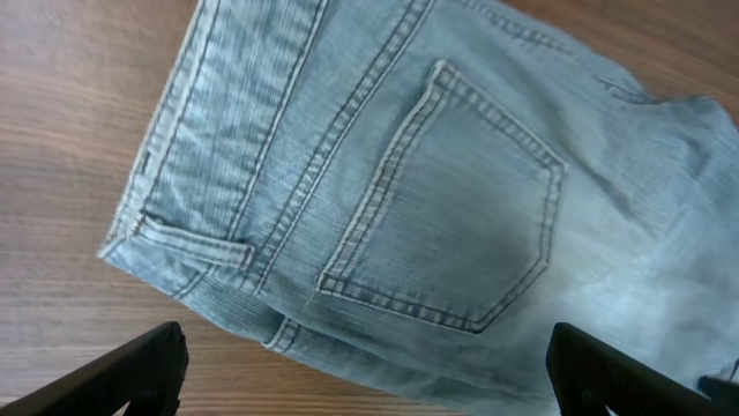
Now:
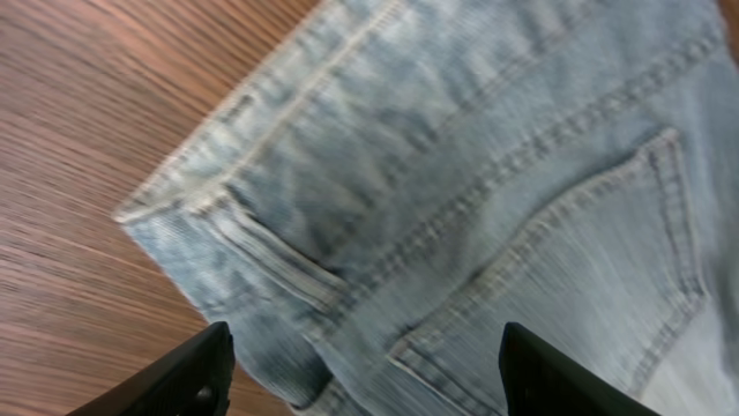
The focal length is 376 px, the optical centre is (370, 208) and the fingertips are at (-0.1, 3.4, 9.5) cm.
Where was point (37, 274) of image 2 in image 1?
[70, 309]
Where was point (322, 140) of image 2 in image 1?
[190, 162]
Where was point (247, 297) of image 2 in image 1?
[198, 278]
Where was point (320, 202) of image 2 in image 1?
[206, 200]
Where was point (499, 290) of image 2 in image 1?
[378, 217]
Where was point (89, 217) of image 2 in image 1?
[87, 263]
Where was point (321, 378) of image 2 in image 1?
[278, 318]
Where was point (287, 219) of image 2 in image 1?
[189, 217]
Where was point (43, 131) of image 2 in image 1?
[37, 220]
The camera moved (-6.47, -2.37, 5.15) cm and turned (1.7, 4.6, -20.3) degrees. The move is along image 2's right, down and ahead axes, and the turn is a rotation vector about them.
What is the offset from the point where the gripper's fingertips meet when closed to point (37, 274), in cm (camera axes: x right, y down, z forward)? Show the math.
In image 1: (70, 309)
Lens distortion: small
Without the rotation = (70, 309) rotated by (-1.7, -4.6, 20.3) degrees = (-4, 204)
Parallax in y = 204 - 274 = -70 px
Pixels from centre = 204 - 208 = -4 px
Depth = (focal length · move down - pixels from centre · move ahead) / parallax = (376 · (-2.37) - (-4) · 5.15) / (-70) = (-891.12 - (-20.6)) / (-70) = -870.52 / (-70) = 12.4 cm
Right of the camera = (x - centre x) · depth / focal length = (37 - 370) · 12.4 / 376 = -11.0 cm
Down from the camera = (y - centre y) · depth / focal length = (274 - 208) · 12.4 / 376 = 2.2 cm
From the fingertips = (right, down, depth) - fingertips = (-11.0, 2.2, 12.4) - (-0.1, 3.4, 9.5) = (-10.9, -1.2, 2.9) cm
Would closing now pinch that exact spot? no
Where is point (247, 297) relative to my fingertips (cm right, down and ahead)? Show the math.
In image 1: (198, 278)
Lens distortion: small
Without the rotation = (198, 278) rotated by (-1.7, -4.6, 20.3) degrees = (143, 220)
Parallax in x = 143 - 247 = -104 px
Pixels from centre = 143 - 370 = -227 px
Depth = (focal length · move right - pixels from centre · move ahead) / parallax = (376 · (-6.47) - (-227) · 5.15) / (-104) = (-2432.72 - (-1169.05)) / (-104) = -1263.67 / (-104) = 12.2 cm
Right of the camera = (x - centre x) · depth / focal length = (247 - 370) · 12.2 / 376 = -4.0 cm
Down from the camera = (y - centre y) · depth / focal length = (297 - 208) · 12.2 / 376 = 2.9 cm
From the fingertips = (right, down, depth) - fingertips = (-4.0, 2.9, 12.2) - (-0.1, 3.4, 9.5) = (-3.9, -0.5, 2.7) cm
Would closing now pinch that exact spot? no
